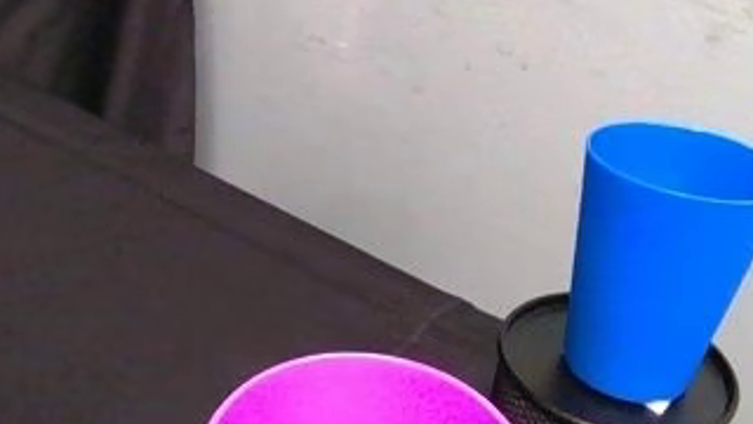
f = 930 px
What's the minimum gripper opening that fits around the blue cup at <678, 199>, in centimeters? 5.2 cm
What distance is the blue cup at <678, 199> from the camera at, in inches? 10.7 in
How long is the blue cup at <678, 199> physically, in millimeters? 94 mm
